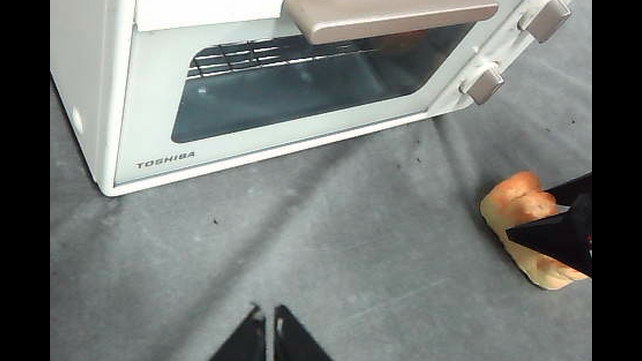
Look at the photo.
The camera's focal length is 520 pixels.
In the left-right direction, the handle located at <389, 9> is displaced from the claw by 6.1 centimetres right.
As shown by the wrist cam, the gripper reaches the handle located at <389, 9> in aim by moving up.
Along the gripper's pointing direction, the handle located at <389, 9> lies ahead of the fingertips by 17.1 centimetres.
